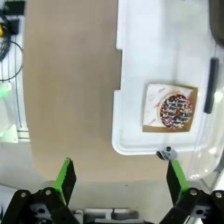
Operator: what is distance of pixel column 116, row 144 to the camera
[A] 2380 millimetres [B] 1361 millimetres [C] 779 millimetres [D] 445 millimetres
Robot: [D] 445 millimetres
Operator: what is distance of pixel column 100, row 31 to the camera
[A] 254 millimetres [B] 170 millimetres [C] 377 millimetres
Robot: [C] 377 millimetres
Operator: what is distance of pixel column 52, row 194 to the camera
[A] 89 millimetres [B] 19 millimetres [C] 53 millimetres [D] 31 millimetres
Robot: [A] 89 millimetres
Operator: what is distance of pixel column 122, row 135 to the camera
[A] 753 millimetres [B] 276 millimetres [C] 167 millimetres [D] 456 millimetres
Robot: [D] 456 millimetres
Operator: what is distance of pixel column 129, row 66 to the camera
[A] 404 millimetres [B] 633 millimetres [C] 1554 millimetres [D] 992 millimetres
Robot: [A] 404 millimetres
